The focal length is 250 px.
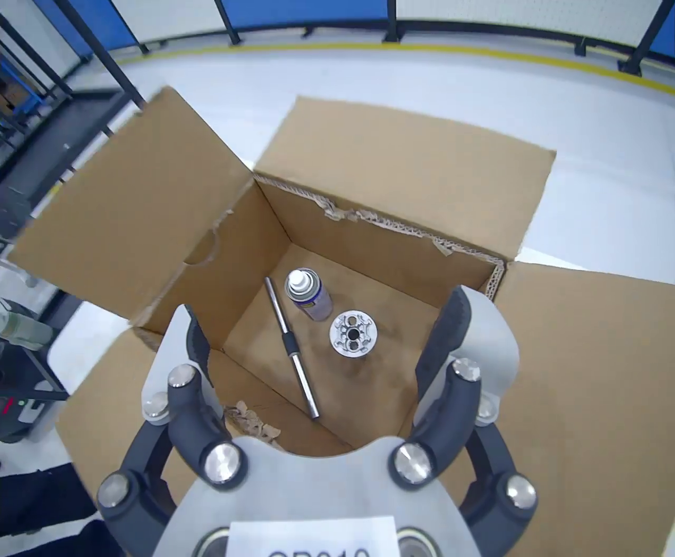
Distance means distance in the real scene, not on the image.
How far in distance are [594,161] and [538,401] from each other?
156.8cm

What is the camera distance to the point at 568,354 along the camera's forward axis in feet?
0.550

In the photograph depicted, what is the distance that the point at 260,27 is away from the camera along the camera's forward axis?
81.38 inches

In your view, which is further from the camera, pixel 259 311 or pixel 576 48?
pixel 576 48

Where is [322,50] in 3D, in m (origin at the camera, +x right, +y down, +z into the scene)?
(-0.096, -1.697, 1.866)

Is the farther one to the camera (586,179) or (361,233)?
(586,179)

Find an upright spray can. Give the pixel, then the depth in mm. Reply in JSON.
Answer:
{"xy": [307, 294], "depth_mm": 296}

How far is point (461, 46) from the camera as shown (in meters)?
1.631

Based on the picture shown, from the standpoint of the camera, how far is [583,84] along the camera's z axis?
4.333 feet

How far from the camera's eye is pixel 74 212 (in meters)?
0.216

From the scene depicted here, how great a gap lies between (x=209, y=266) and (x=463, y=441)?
0.327 meters

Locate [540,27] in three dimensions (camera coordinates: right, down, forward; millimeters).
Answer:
(1262, -1520, 1398)

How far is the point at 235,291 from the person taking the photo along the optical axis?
37.9cm

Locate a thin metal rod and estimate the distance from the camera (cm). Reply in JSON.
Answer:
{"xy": [292, 347], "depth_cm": 36.5}

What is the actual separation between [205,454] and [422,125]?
0.319m

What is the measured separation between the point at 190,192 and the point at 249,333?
220 millimetres

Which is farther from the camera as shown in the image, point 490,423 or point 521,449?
point 521,449

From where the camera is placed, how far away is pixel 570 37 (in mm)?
1371

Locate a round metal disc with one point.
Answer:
(353, 334)

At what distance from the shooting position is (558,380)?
0.164m
